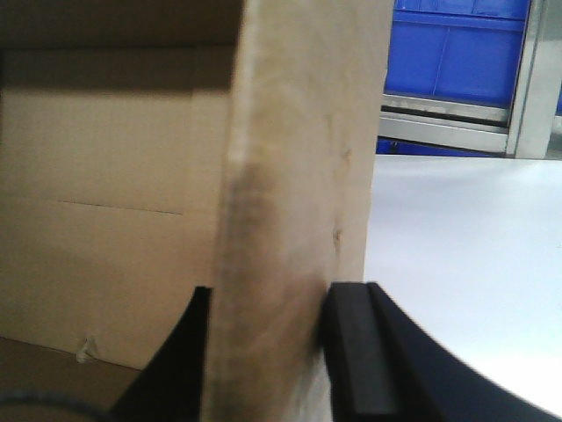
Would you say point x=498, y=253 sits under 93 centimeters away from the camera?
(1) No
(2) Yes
(2) Yes
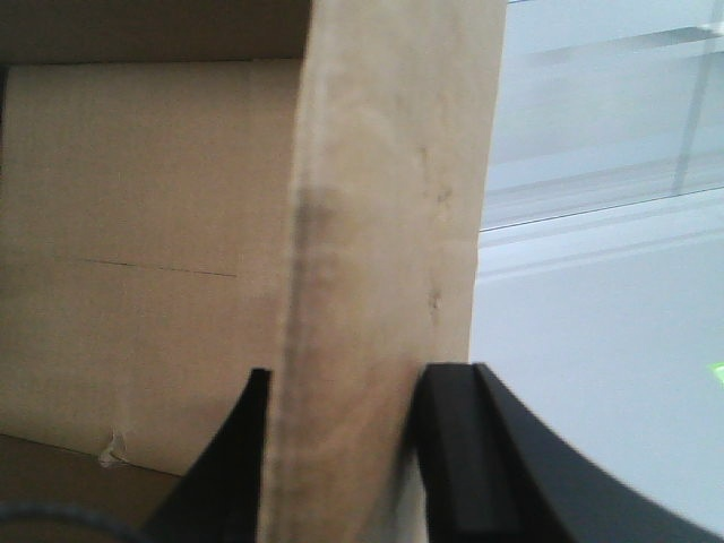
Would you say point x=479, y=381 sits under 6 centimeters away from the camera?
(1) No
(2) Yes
(1) No
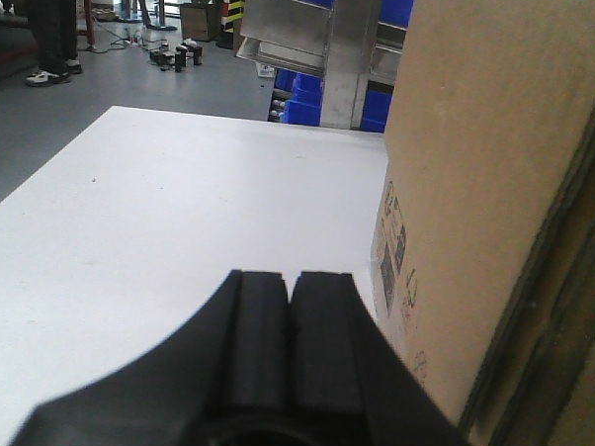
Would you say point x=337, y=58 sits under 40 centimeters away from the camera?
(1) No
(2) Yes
(1) No
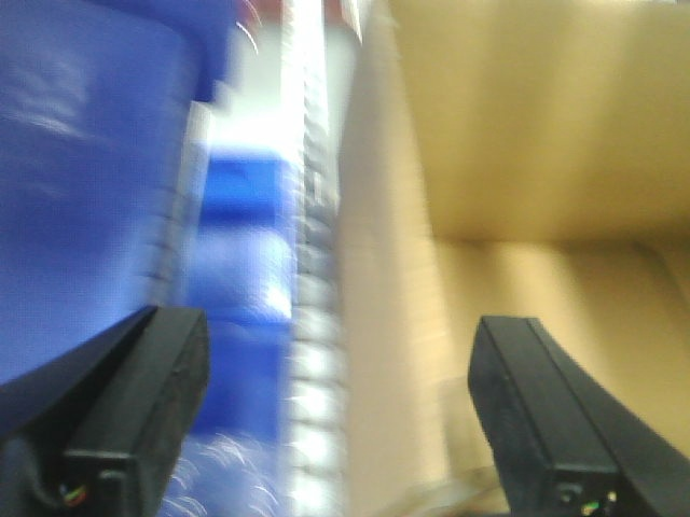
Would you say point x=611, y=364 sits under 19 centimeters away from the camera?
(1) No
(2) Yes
(1) No
